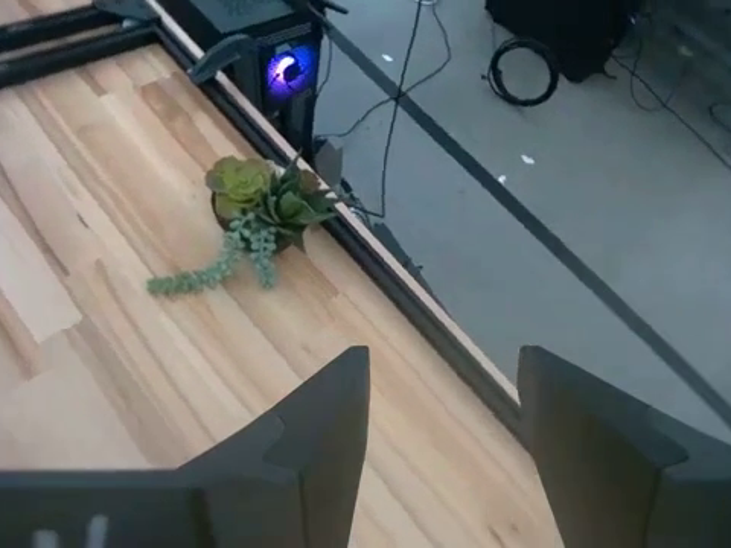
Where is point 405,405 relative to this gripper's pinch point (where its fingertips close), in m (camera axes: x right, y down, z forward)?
(0.022, 0.114, 0.389)

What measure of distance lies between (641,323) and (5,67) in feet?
5.892

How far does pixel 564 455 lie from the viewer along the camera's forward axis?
0.266 feet

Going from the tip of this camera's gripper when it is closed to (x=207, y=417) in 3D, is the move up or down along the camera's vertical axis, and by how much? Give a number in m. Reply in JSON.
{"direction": "down", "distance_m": 0.112}

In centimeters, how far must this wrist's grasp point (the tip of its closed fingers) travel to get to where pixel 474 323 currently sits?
148.5

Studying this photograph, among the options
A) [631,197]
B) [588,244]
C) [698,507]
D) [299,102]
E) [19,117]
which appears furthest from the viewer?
[631,197]

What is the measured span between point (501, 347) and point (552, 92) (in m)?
1.196

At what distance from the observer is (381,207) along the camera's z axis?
1.705m

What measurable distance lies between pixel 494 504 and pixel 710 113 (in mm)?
2665

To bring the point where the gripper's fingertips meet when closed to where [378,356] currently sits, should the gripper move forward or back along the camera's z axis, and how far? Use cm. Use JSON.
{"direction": "forward", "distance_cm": 40.9}

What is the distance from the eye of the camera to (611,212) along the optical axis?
1.886m

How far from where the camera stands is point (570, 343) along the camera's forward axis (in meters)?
1.572

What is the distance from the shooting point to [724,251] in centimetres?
189.9

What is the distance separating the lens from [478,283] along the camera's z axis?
5.317 feet

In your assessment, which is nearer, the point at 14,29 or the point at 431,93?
the point at 14,29

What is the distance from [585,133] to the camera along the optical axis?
2082 millimetres

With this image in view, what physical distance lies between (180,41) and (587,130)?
1906 mm

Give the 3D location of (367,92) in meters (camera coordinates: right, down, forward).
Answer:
(0.013, -0.725, 1.972)

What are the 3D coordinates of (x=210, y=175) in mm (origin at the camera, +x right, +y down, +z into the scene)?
(-151, -97, 500)

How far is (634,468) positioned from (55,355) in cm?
51.4

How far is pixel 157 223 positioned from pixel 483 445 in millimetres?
415

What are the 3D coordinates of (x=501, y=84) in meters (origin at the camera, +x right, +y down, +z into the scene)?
(0.584, -0.809, 2.062)

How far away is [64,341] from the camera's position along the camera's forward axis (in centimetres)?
47.2

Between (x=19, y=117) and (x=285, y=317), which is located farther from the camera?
(x=19, y=117)

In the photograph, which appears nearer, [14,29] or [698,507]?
[698,507]

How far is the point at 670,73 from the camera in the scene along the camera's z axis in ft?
7.947

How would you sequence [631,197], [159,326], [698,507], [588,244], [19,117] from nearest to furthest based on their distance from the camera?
1. [698,507]
2. [159,326]
3. [19,117]
4. [588,244]
5. [631,197]
